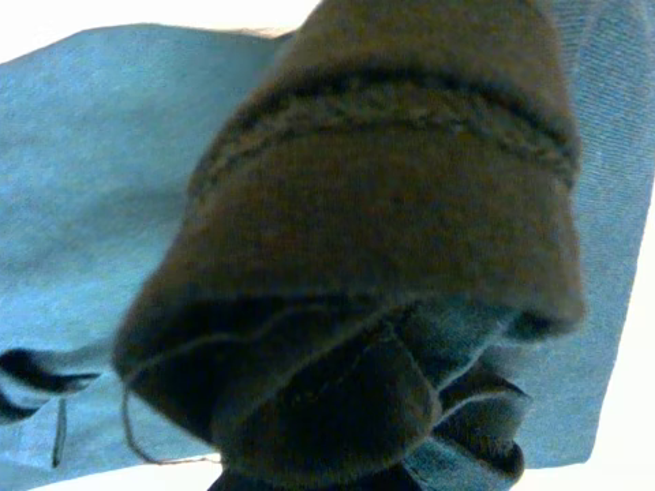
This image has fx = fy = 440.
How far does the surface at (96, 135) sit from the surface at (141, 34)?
My estimate is 3.6 cm.
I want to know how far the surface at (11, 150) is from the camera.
14.1 cm, roughly.
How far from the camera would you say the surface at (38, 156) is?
14.3 cm.
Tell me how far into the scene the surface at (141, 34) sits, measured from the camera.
That's 14.1 cm.
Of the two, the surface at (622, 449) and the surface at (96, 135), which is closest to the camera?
Should be the surface at (96, 135).
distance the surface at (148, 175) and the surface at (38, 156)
approx 3.5 cm
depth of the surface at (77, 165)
14.5 cm or so.
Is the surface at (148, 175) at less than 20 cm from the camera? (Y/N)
Y
